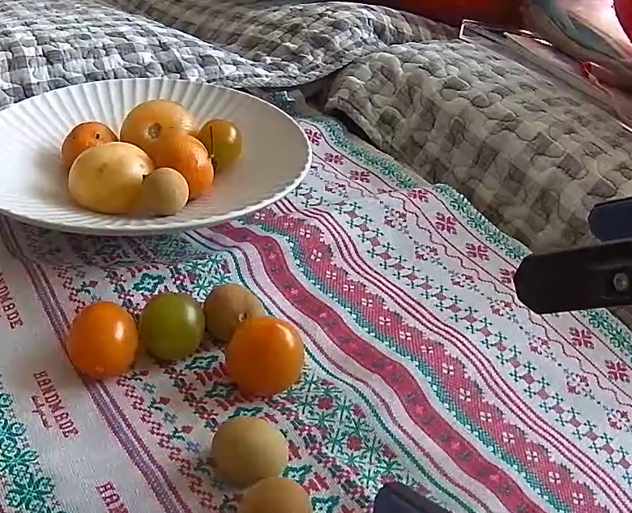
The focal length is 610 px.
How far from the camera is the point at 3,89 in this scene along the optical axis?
0.40 metres

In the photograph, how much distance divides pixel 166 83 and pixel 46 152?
11.2 cm

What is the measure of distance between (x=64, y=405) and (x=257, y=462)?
89mm

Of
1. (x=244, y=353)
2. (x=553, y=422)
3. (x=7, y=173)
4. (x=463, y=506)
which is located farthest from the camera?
(x=7, y=173)

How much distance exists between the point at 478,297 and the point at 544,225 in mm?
108

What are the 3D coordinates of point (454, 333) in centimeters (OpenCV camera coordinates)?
(7.2, 3.7, 30.4)

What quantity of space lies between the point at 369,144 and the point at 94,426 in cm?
32.9

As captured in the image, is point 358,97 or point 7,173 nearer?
point 7,173

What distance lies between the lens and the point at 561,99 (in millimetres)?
488

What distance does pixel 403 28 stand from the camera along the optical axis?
0.61 meters

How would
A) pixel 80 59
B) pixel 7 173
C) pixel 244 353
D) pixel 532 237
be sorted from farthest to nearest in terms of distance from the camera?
pixel 80 59 → pixel 532 237 → pixel 7 173 → pixel 244 353

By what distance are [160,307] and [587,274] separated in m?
0.18

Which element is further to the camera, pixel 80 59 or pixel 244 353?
pixel 80 59

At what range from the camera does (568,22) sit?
612 mm

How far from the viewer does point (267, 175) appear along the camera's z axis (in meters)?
0.36

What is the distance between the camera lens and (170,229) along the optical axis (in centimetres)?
27.3

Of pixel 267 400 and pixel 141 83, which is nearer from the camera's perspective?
pixel 267 400

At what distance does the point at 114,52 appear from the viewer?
0.46 metres

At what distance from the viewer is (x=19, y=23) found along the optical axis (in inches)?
19.30

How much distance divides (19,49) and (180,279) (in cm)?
28.2

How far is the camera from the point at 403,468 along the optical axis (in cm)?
23.7

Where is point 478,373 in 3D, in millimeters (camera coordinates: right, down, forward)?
(81, 54, 285)

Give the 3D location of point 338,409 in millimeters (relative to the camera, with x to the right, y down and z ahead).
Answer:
(10, 64, 251)
